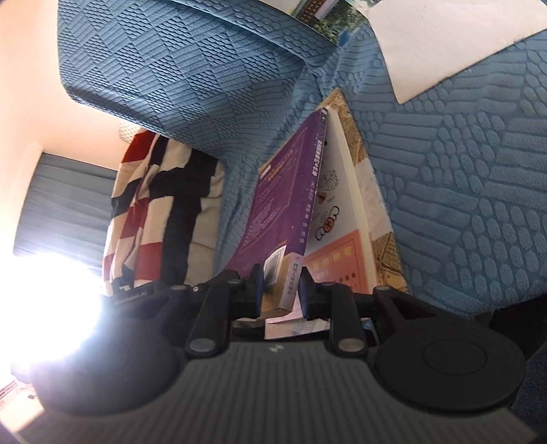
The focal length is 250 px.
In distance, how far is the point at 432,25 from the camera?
16.3 centimetres

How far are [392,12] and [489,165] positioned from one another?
225 millimetres

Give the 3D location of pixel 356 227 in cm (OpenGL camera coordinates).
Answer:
(6.0, -1.4, -18.6)

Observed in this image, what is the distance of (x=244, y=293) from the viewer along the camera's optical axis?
93 millimetres

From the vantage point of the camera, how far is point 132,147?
0.714 m

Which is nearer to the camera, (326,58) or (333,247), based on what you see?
(333,247)

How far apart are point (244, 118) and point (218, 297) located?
48.0 cm

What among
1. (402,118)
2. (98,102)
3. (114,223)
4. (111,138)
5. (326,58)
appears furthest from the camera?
(111,138)

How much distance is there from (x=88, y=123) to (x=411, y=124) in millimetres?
3009

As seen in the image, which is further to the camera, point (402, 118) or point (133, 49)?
point (133, 49)

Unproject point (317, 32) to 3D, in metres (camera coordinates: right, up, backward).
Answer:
(0.059, 0.258, -0.302)

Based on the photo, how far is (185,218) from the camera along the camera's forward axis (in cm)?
56.2

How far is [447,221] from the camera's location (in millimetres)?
140

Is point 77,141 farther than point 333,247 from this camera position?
Yes

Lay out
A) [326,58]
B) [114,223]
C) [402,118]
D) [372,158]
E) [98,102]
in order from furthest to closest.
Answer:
[114,223] → [98,102] → [326,58] → [372,158] → [402,118]

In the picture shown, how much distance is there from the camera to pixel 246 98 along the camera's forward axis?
0.459 meters

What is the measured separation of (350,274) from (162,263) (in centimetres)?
45.3

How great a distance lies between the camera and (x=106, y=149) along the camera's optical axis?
2.511 meters

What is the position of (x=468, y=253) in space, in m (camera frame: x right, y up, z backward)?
(0.118, -0.027, -0.121)

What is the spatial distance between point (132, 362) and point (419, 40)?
29.9cm

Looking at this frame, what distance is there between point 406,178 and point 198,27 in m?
0.370

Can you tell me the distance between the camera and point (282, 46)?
0.325 meters

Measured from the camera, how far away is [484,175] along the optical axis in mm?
120
